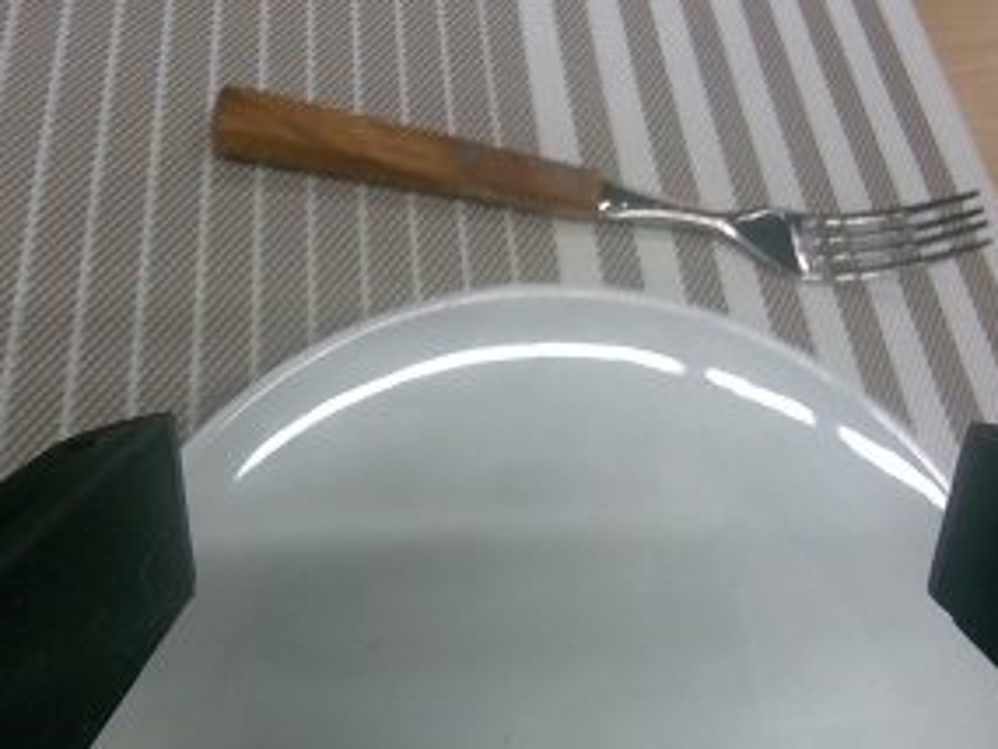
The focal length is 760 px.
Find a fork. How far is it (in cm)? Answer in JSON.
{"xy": [590, 187], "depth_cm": 20.0}
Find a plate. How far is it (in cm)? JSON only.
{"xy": [572, 579], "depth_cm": 16.1}
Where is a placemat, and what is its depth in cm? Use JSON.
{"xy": [64, 264], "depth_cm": 17.3}
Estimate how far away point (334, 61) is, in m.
0.212
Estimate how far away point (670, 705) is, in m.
0.155
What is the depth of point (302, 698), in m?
0.142
